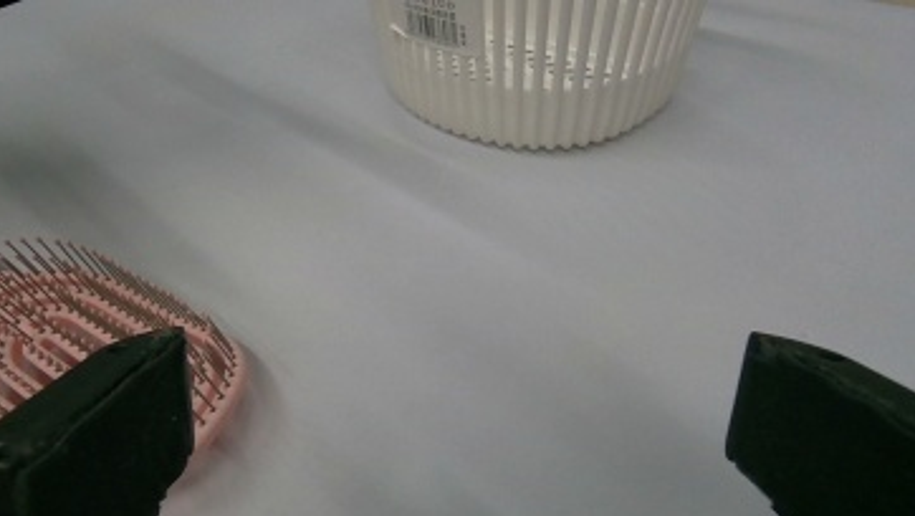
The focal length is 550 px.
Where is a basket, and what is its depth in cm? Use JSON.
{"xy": [537, 74], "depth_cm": 21.2}
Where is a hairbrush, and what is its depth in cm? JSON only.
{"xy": [26, 302], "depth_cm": 20.0}
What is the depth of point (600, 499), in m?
0.147
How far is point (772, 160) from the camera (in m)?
0.221
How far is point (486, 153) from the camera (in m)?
0.248
